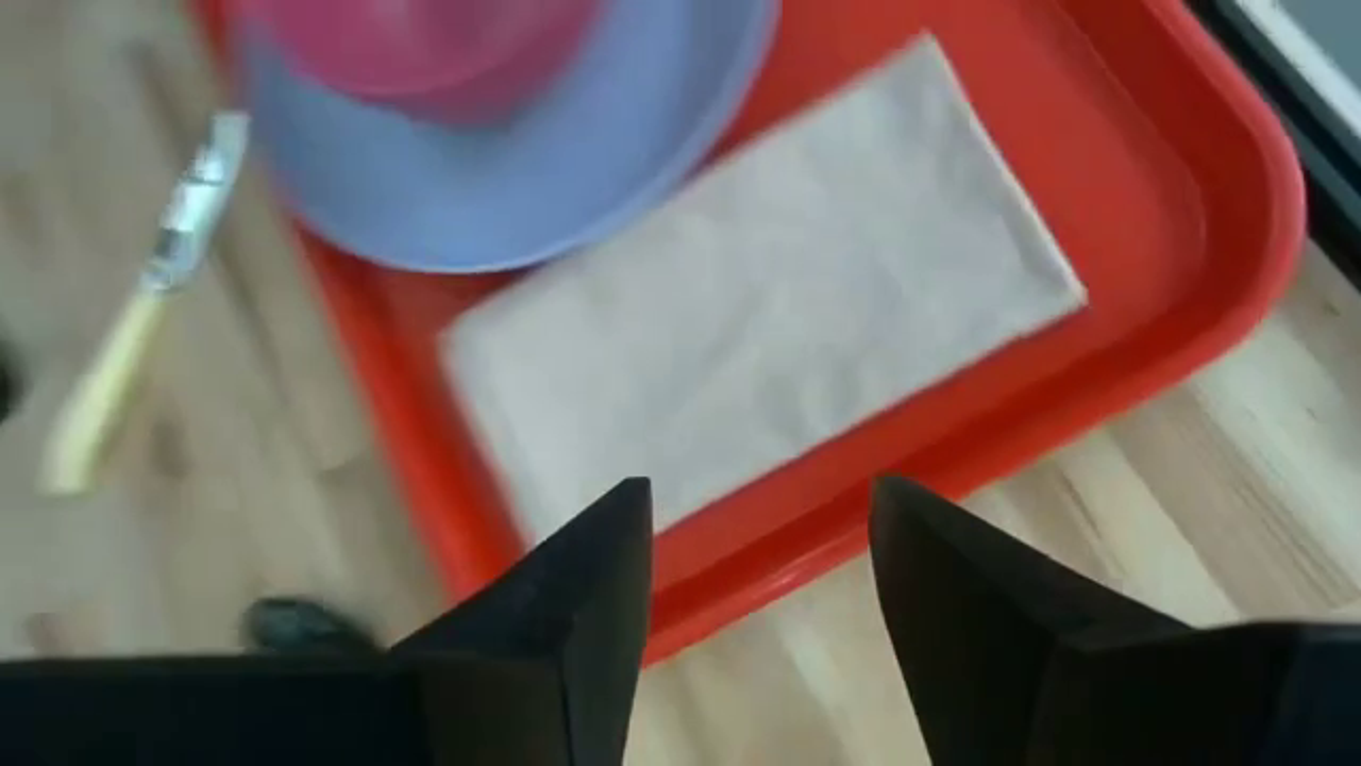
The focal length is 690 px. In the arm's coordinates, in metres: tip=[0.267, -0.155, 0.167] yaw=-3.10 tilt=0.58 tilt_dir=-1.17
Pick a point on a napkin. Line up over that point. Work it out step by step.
Napkin: at (743, 339)
Spot straight below the gripper: (816, 510)
Error right in the image ≈ -0.027 m
Error up in the image ≈ 0.068 m
Image right, in the arm's axes = (cos(yaw), sin(yaw)) = (cos(-3.10), sin(-3.10)) = (-0.999, -0.042)
Image up, in the arm's axes = (-sin(yaw), cos(yaw)) = (0.042, -0.999)
Move = error right × image right + error up × image up = -0.027 × (-0.999, -0.042) + 0.068 × (0.042, -0.999) = (0.030, -0.067) m
Target = tip + move = (0.267, -0.155) + (0.030, -0.067) = (0.297, -0.222) m
Length of the move = √(0.030² + (-0.067)²) = 0.073 m
Already lined up (within 0.02 m)? 0.073 ≥ 0.02, so no
